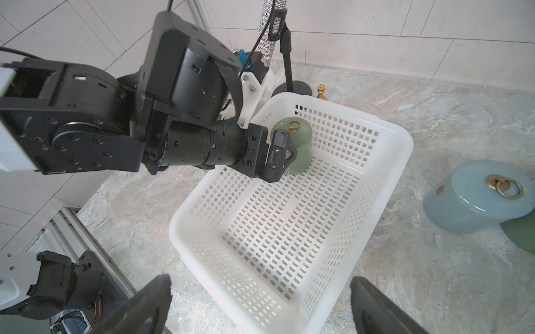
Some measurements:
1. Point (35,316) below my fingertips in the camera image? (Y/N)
Y
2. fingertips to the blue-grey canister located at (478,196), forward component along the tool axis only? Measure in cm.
approx. 14.5 cm
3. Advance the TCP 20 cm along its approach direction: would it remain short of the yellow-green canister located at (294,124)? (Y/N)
Y
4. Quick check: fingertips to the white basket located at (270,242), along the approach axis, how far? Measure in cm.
approx. 21.0 cm
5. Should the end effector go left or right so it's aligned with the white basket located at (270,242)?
right
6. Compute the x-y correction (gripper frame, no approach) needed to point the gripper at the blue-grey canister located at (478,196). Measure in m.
0.280 m to the right, then 0.043 m down
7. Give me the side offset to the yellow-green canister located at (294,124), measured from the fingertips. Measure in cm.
6.2 cm to the right
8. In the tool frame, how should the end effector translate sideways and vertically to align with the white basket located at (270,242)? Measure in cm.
1.8 cm to the right, then 18.6 cm down
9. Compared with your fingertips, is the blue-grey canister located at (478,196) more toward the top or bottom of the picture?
top
